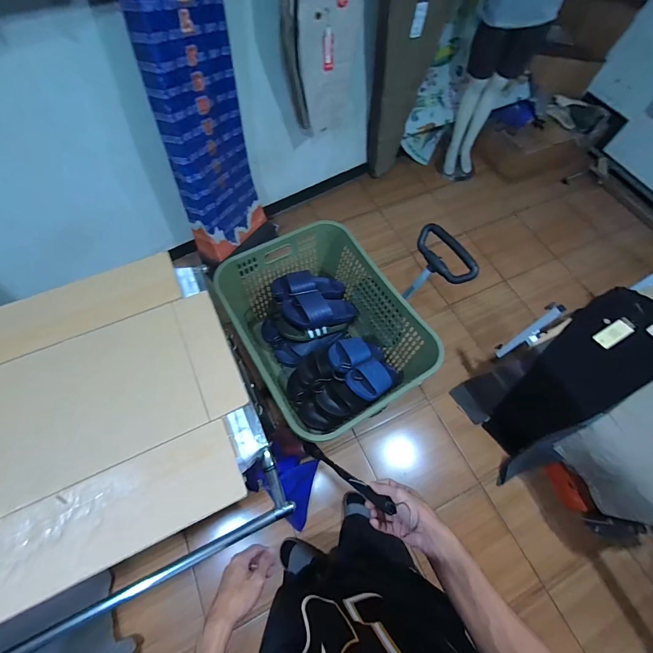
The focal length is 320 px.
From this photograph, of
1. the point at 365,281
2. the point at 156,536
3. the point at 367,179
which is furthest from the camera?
the point at 367,179

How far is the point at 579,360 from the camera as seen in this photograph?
3.652 feet

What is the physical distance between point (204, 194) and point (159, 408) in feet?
3.83

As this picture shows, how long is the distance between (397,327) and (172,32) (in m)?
1.24

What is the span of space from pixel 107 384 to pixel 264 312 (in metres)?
0.58

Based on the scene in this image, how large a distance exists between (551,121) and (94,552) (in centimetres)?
295.9

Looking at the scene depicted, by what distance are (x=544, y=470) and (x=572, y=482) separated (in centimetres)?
11.5

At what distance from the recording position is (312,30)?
49.96 inches

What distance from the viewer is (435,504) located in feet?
4.63

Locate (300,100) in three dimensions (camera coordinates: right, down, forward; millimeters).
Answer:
(-120, -1043, 1498)

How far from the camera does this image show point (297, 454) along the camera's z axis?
2.979ft

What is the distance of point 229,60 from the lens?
1.33 meters

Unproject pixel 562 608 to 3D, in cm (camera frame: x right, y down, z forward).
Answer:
(87.6, 104.9, 120.4)

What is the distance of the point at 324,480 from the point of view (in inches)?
58.33

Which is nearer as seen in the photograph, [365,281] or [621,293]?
[365,281]

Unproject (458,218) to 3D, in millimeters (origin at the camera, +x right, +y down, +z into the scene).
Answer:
(848, -695, 2088)

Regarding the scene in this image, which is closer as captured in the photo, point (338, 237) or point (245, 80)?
point (338, 237)

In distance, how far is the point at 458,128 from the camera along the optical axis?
206.5cm

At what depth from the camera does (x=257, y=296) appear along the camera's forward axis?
1.05 m

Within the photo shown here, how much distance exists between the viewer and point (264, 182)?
6.020 ft

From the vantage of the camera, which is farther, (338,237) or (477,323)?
(477,323)

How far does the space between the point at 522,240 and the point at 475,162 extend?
67.5 cm

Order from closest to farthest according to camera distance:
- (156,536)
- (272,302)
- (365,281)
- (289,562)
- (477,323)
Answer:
(156,536) → (365,281) → (272,302) → (289,562) → (477,323)
